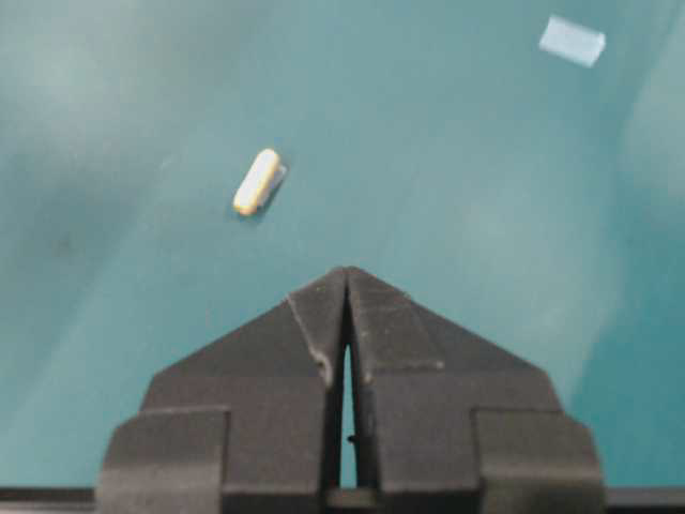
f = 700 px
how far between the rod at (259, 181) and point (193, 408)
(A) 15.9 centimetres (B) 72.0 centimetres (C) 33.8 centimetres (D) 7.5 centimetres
A
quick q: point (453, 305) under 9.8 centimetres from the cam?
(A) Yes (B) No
B
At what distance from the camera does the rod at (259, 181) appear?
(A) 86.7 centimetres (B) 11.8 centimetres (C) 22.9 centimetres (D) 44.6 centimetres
C
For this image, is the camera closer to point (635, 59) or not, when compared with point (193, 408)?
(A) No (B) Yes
A
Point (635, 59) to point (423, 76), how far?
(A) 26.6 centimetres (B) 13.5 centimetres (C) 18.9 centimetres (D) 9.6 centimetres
D
